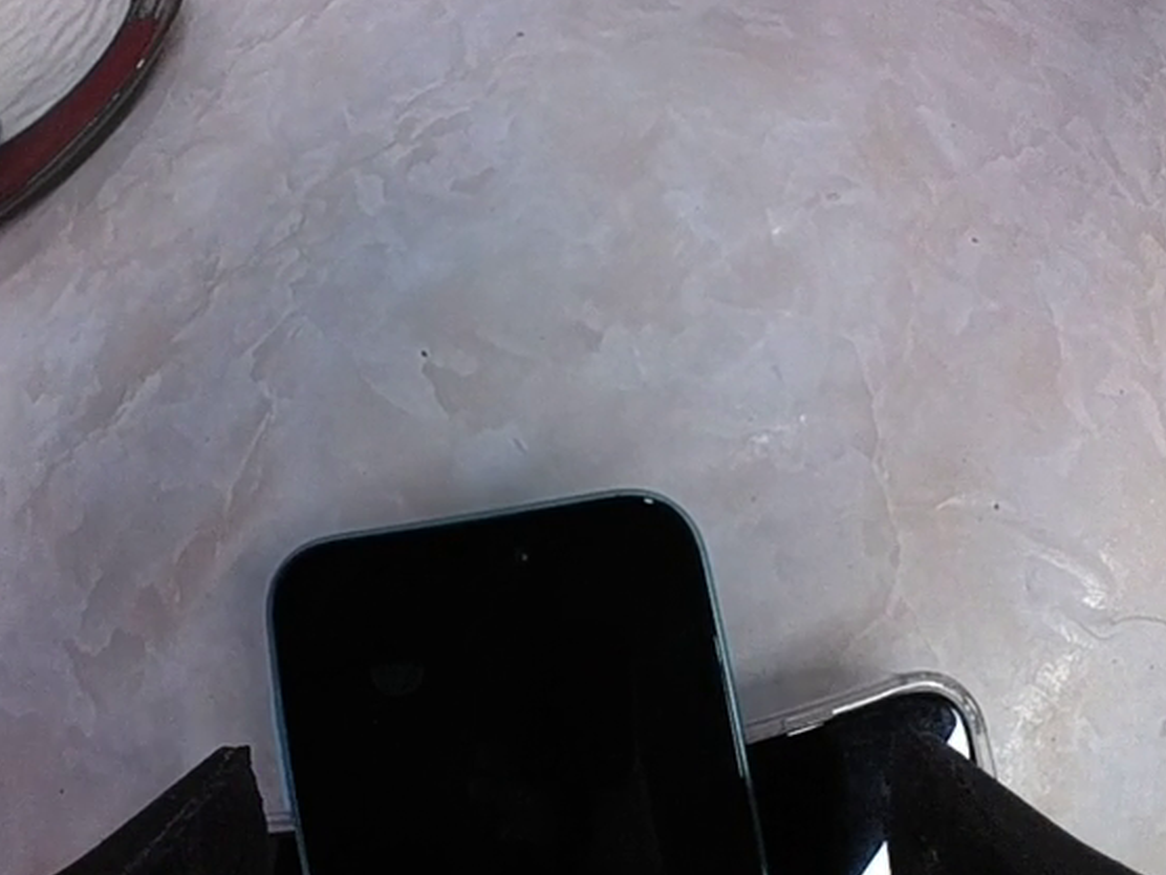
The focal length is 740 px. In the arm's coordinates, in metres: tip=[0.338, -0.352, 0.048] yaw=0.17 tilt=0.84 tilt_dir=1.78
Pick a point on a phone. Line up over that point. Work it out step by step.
Phone: pixel (510, 729)
Going straight down, the gripper lands at: (578, 785)
Offset right in the picture ≈ -0.010 m
Offset up in the picture ≈ 0.009 m
Picture right, in the arm's axes = (cos(yaw), sin(yaw)) = (cos(0.17), sin(0.17)) = (0.986, 0.169)
Picture up, in the arm's axes = (-sin(yaw), cos(yaw)) = (-0.169, 0.986)
Move = offset right × picture right + offset up × picture up = -0.010 × (0.986, 0.169) + 0.009 × (-0.169, 0.986) = (-0.011, 0.007) m
Target = tip + move = (0.338, -0.352) + (-0.011, 0.007) = (0.327, -0.345) m
Distance to move = √((-0.011)² + 0.007²) = 0.013 m
Lined up before the move (within 0.02 m)? 0.013 < 0.02, so yes
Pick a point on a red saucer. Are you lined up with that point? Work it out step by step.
Red saucer: pixel (118, 72)
Going straight down, the gripper lands at: (578, 785)
Offset right in the picture ≈ -0.144 m
Offset up in the picture ≈ 0.192 m
Picture right, in the arm's axes = (cos(yaw), sin(yaw)) = (cos(0.17), sin(0.17)) = (0.986, 0.169)
Picture up, in the arm's axes = (-sin(yaw), cos(yaw)) = (-0.169, 0.986)
Move = offset right × picture right + offset up × picture up = -0.144 × (0.986, 0.169) + 0.192 × (-0.169, 0.986) = (-0.174, 0.165) m
Target = tip + move = (0.338, -0.352) + (-0.174, 0.165) = (0.164, -0.187) m
Distance to move = √((-0.174)² + 0.165²) = 0.240 m
Lined up (within 0.02 m)? 0.240 ≥ 0.02, so no
